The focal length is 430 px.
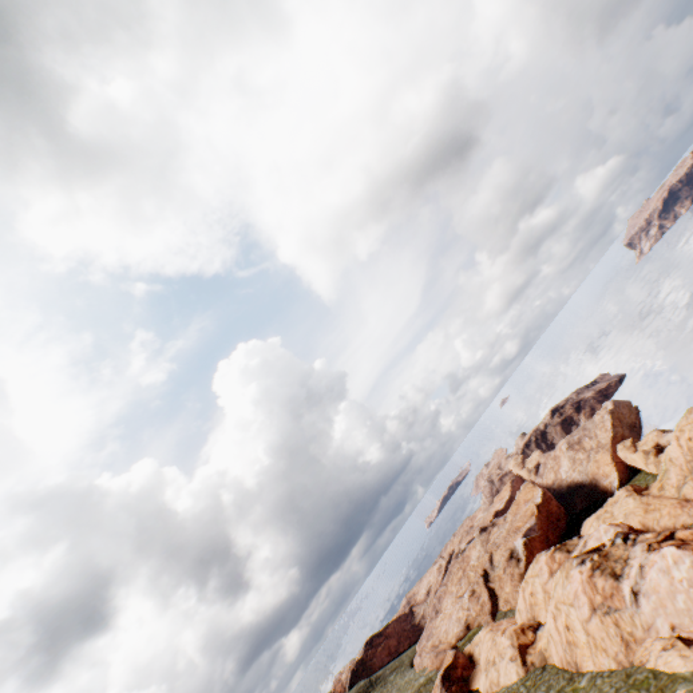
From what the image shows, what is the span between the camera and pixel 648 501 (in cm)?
4894

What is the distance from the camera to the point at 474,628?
6403 cm

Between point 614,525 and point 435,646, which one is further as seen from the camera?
point 435,646

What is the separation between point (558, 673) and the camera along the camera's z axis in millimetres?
33948

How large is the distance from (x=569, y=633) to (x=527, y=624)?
11.9 meters

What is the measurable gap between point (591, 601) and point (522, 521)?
1814 inches

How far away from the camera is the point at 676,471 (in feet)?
157

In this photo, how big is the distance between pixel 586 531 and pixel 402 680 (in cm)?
3910

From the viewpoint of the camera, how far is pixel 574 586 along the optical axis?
33869mm

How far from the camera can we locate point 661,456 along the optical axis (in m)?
62.5

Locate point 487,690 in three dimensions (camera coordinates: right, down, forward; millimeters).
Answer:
(14869, 36000, 42649)

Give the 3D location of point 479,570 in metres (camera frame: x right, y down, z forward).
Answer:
(23.72, 39.64, 72.83)

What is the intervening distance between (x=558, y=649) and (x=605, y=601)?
7.87 metres

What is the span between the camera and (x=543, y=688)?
33578mm

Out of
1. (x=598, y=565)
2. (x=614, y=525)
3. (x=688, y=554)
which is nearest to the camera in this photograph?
(x=688, y=554)

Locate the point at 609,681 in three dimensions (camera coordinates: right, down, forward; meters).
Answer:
(18.22, 23.18, 27.85)

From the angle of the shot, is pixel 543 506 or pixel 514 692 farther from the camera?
pixel 543 506

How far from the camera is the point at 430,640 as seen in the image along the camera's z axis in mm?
72464

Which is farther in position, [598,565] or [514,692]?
[514,692]

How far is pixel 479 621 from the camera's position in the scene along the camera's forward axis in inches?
2492

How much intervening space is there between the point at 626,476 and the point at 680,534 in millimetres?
47770

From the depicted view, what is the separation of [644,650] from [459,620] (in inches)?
1885

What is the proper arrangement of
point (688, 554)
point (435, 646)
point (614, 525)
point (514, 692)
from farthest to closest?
point (435, 646) > point (614, 525) > point (514, 692) > point (688, 554)
